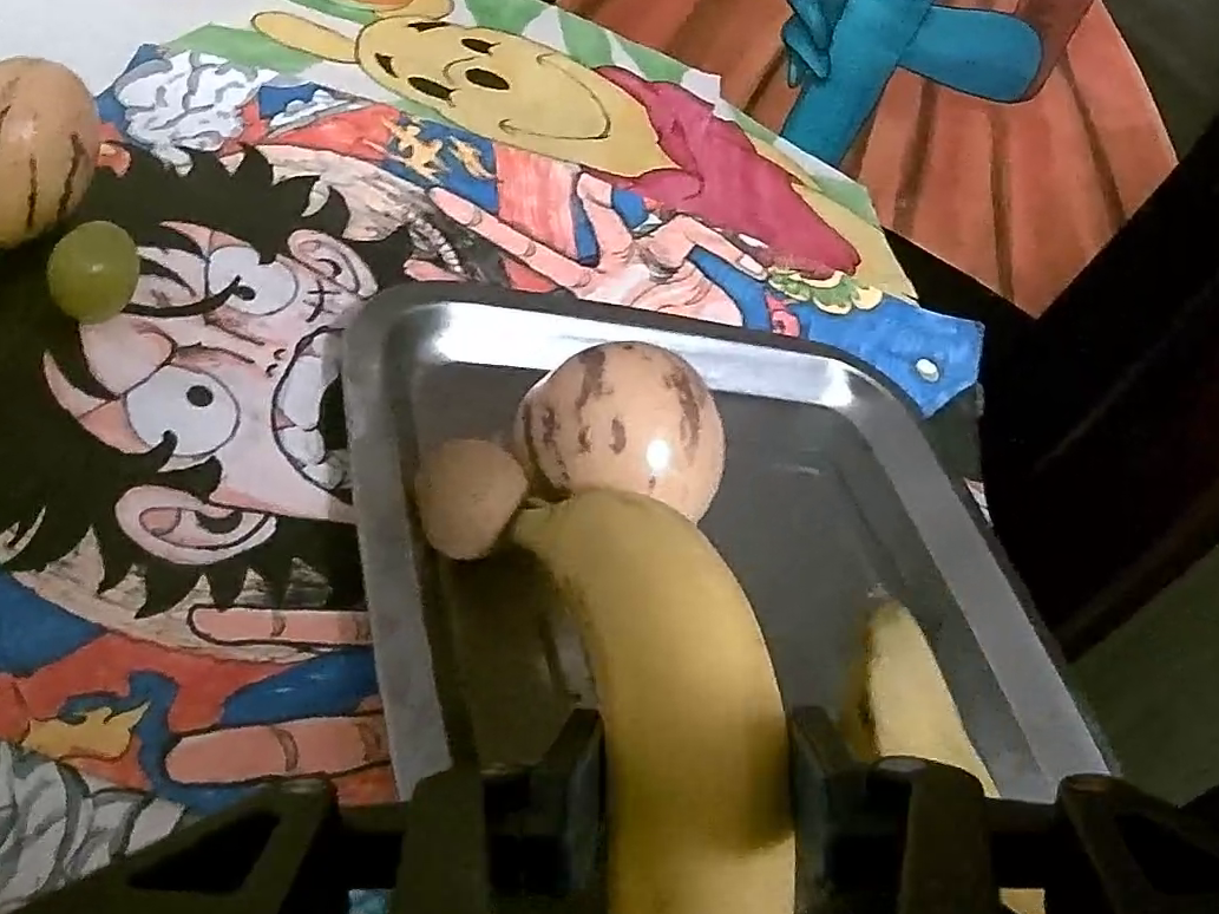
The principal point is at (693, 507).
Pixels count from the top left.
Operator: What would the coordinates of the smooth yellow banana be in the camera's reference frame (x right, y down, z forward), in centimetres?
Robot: (-0.3, 2.1, 15.0)
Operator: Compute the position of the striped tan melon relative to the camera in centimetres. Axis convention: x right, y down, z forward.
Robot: (-1.6, -1.8, 18.9)
